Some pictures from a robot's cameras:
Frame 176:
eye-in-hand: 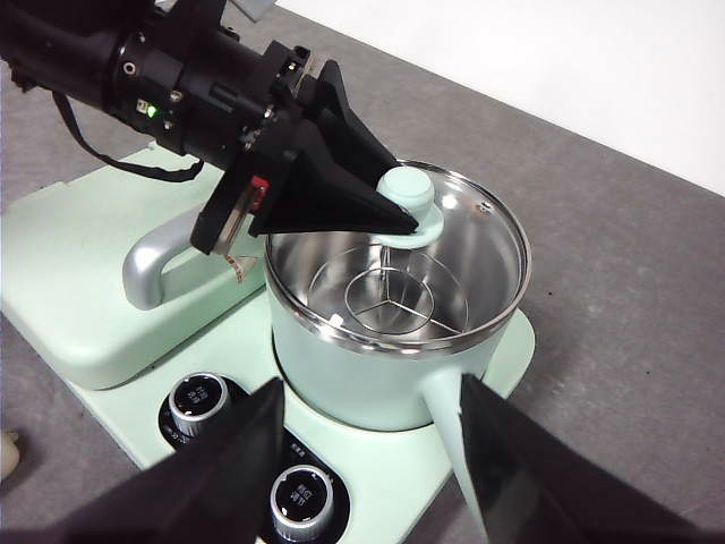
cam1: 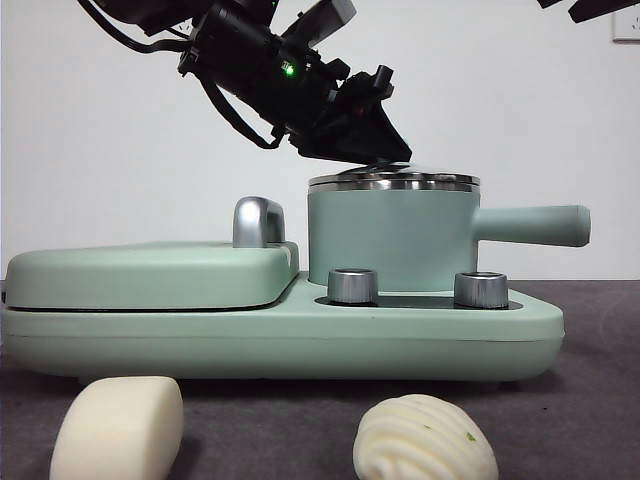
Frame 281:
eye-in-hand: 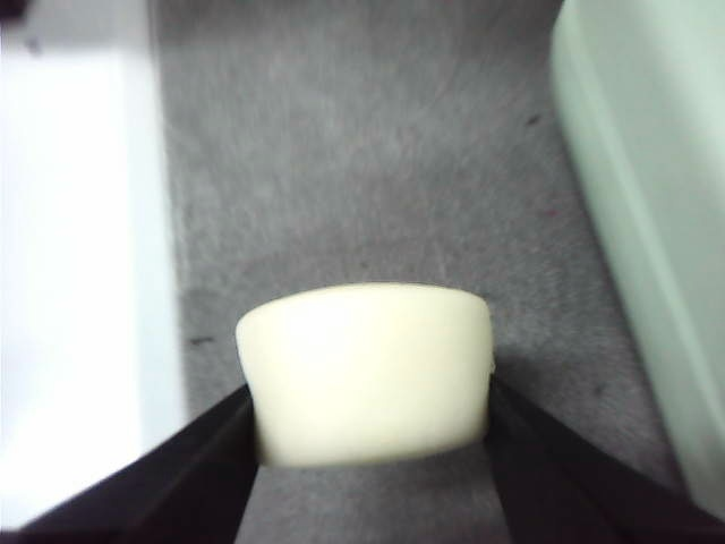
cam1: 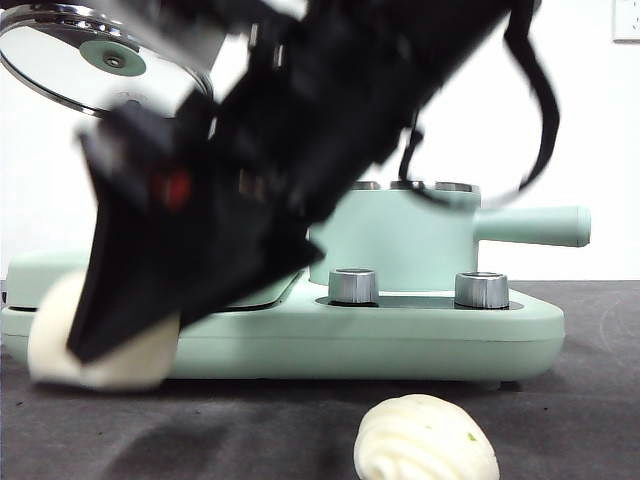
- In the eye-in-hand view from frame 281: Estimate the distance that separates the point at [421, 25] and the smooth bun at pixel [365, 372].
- 18.1 centimeters
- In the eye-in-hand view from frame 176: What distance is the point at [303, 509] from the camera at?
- 26.1 centimeters
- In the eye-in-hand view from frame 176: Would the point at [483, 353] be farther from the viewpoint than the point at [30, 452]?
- no
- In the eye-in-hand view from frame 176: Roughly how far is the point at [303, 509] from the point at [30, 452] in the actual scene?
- 20.7 centimeters
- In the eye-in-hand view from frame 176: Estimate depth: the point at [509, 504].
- 9.0 centimeters
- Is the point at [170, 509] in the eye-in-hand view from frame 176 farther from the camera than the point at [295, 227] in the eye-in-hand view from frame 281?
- no
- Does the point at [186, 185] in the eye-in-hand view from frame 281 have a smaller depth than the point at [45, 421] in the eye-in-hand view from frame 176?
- yes
